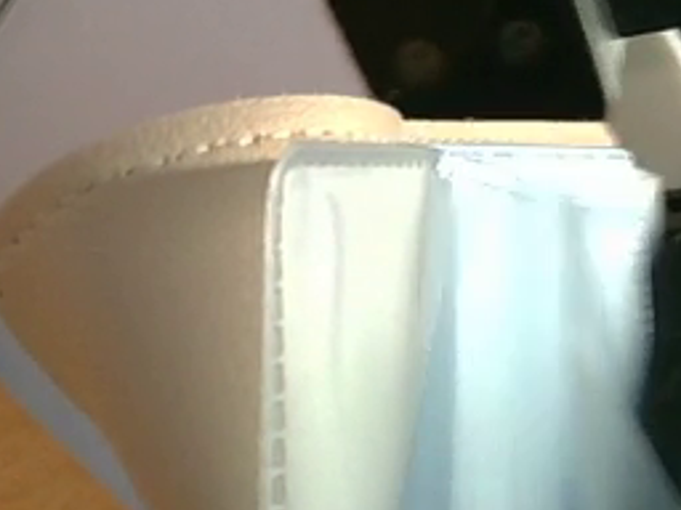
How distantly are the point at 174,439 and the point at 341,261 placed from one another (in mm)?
18

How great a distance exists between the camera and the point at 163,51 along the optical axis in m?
0.841

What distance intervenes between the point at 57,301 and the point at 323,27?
748 mm

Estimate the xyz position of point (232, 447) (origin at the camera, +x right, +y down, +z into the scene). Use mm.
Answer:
(-8, 13, 73)

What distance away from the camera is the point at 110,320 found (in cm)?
7.7

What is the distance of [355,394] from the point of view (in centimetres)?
7.5

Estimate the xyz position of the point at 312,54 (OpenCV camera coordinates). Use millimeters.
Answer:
(-22, -157, 809)

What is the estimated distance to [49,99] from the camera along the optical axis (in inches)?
34.23

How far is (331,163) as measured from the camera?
77 mm

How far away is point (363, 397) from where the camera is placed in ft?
0.248

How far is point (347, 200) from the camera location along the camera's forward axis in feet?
0.253

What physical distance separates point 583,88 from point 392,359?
0.380 feet

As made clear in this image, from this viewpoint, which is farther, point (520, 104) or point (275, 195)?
point (520, 104)

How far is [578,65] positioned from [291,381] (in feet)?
0.398

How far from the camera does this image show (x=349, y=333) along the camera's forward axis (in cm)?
7.5

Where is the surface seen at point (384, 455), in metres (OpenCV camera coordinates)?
(0.003, 0.015, 0.077)

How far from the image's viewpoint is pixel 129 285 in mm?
76

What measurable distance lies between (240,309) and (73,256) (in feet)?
0.049
